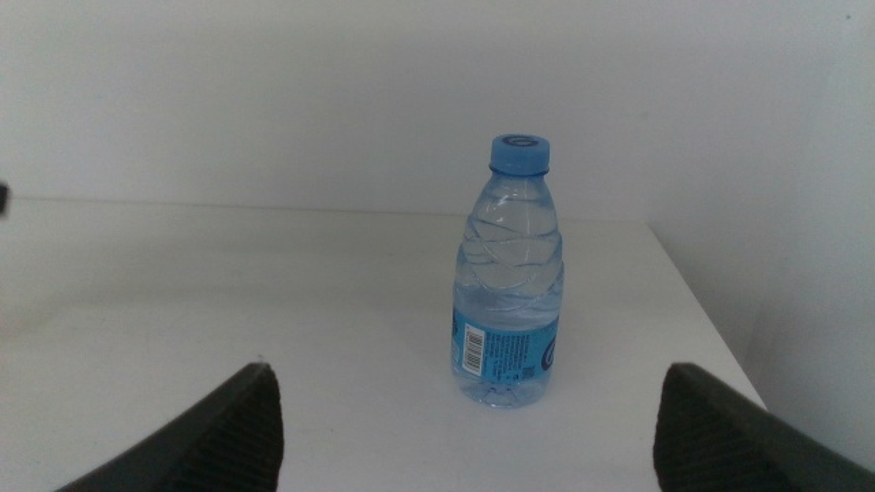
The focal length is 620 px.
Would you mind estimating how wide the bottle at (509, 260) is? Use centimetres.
Just about 6.1 cm.

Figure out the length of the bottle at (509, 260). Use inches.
My estimate is 6.4 in.

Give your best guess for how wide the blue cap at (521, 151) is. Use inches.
roughly 1.2 in

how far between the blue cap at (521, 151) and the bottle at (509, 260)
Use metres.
~0.061 m

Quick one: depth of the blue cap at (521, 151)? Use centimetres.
The depth is 32.5 cm.

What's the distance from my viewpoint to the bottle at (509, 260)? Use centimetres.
The bottle at (509, 260) sits about 34.5 cm away.

